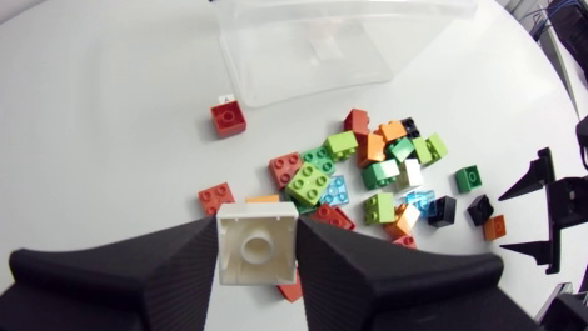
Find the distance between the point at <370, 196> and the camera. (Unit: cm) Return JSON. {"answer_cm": 32.2}
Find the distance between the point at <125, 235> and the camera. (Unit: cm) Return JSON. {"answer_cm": 25.4}
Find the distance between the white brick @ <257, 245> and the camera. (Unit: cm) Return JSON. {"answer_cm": 10.5}
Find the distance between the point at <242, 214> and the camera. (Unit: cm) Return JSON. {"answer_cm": 10.2}
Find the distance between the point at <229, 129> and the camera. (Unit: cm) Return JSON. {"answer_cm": 29.3}
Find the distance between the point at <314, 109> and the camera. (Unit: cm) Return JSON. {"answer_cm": 34.6}
